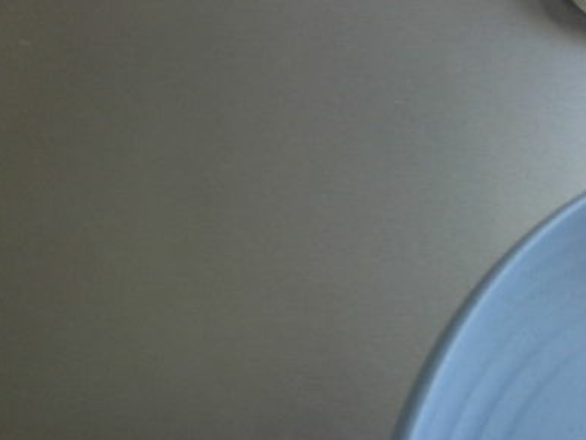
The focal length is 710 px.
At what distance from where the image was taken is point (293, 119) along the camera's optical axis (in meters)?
0.278

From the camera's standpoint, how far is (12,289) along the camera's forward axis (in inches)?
9.02

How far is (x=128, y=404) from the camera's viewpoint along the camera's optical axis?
243mm

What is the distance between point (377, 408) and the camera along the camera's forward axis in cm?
28.7

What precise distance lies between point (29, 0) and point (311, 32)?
0.105m

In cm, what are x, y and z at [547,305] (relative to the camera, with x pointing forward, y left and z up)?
(18.8, -6.9, -2.3)

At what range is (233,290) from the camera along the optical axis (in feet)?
0.861

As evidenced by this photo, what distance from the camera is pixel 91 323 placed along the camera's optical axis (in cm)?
23.9

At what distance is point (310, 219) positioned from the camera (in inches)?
10.96

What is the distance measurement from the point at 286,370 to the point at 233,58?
0.120 meters

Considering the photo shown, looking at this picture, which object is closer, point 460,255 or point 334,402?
point 334,402

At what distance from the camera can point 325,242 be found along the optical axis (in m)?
0.281

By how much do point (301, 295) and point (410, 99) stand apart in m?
0.098

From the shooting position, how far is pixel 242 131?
268mm

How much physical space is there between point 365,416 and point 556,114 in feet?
0.571

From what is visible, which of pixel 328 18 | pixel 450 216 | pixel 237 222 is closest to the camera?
pixel 237 222

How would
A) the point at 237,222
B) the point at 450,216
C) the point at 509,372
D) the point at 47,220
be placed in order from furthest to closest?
the point at 450,216 → the point at 237,222 → the point at 47,220 → the point at 509,372

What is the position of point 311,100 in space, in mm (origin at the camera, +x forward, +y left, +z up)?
(282, -8, 47)

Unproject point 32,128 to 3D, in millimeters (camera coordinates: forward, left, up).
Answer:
(235, 85, 30)

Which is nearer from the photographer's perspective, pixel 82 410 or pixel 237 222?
pixel 82 410

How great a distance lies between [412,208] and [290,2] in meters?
0.097

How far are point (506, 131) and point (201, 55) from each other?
148 millimetres

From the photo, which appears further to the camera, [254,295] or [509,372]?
[254,295]
